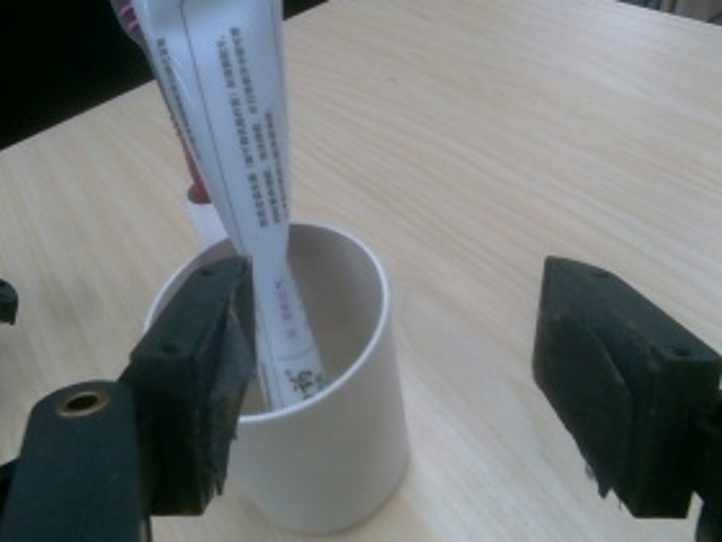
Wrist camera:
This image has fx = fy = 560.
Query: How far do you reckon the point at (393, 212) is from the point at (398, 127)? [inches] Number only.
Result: 3.6
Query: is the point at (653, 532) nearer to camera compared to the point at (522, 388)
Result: yes
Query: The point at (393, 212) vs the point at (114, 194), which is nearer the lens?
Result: point at (393, 212)
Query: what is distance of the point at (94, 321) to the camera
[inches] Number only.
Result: 12.3
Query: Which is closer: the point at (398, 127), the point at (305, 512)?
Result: point at (305, 512)
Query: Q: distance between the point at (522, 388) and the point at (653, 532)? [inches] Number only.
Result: 2.7
